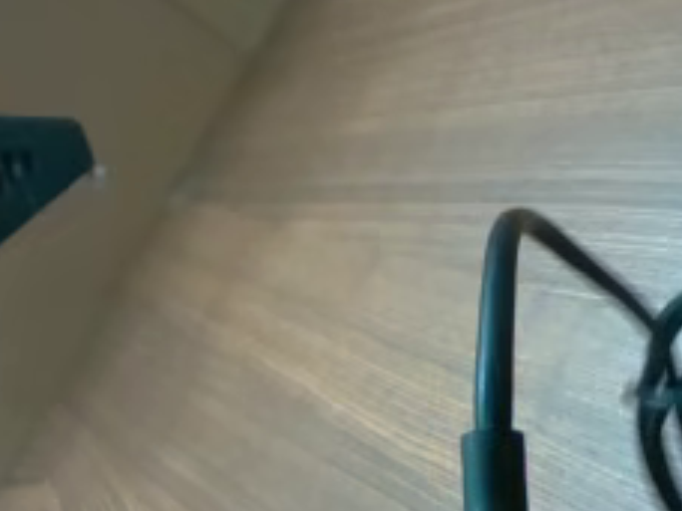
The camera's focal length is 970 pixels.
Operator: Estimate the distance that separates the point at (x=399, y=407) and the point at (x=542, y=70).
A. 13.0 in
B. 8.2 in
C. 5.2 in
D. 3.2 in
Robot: B
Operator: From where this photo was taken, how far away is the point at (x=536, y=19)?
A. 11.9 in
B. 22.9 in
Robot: B
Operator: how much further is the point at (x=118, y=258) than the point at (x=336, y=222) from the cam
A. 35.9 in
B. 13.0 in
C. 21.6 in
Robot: B
